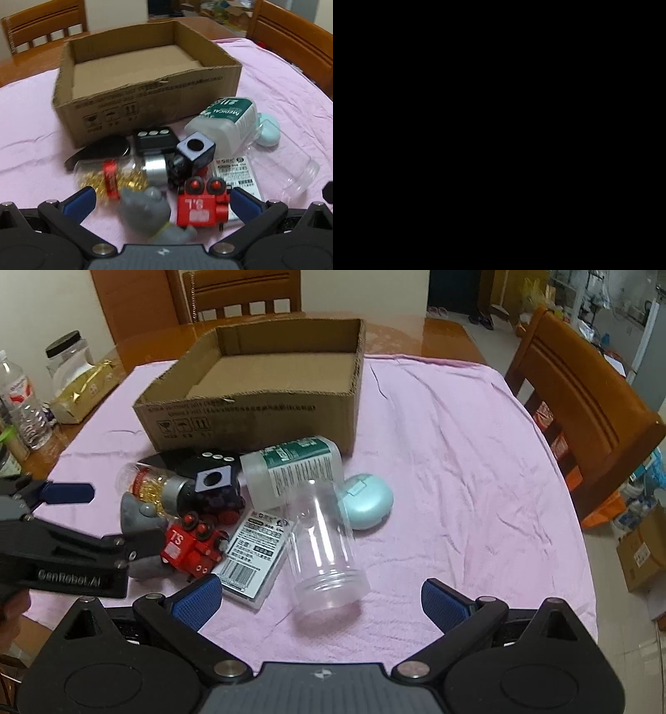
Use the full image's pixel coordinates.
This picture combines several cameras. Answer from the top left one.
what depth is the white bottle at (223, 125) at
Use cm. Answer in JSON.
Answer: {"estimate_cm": 21.2}
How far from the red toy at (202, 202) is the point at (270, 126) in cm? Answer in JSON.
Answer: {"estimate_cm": 16.0}
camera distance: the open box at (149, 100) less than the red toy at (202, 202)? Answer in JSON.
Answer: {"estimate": false}
